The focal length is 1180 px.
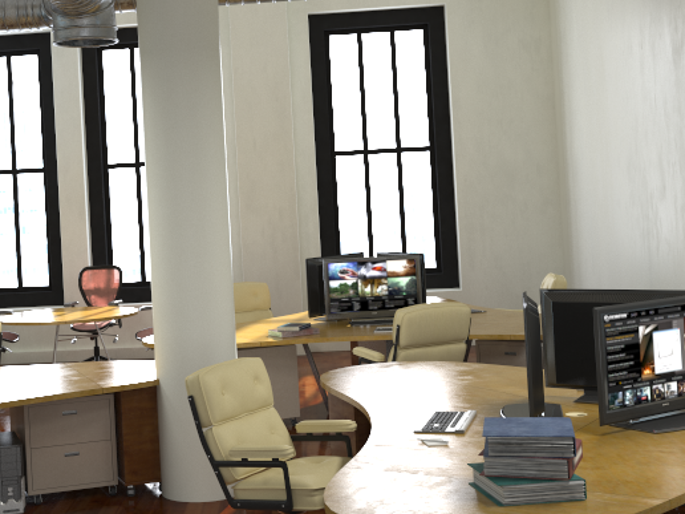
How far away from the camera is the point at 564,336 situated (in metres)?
6.20

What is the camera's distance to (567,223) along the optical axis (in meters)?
13.6

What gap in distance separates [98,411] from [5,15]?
4438 mm

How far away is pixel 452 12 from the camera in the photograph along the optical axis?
13742 mm

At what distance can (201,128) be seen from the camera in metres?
7.16

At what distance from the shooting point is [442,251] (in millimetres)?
14078

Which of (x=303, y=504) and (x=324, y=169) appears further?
(x=324, y=169)

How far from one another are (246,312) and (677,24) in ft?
15.2

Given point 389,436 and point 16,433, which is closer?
point 389,436

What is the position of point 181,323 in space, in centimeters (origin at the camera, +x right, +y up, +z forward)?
(-99, -41, 719)

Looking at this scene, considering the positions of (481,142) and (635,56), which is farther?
(481,142)

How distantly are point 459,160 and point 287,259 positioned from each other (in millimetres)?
2302

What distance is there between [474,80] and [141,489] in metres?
7.67

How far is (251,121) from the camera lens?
1349cm

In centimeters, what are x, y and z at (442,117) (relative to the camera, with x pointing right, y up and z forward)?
(115, 164, 1399)

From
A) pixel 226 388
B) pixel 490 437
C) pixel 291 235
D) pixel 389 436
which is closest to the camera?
pixel 490 437

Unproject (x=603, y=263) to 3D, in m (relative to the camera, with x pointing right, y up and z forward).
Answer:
(2.55, -0.05, 12.15)

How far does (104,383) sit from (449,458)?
9.75 ft

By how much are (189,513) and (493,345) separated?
3193 millimetres

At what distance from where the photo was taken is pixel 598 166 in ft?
39.6

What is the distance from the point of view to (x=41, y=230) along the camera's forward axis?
64.5 feet

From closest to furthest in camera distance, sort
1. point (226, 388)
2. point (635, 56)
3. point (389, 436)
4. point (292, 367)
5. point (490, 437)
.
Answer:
point (490, 437) < point (389, 436) < point (226, 388) < point (292, 367) < point (635, 56)

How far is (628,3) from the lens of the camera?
10621mm
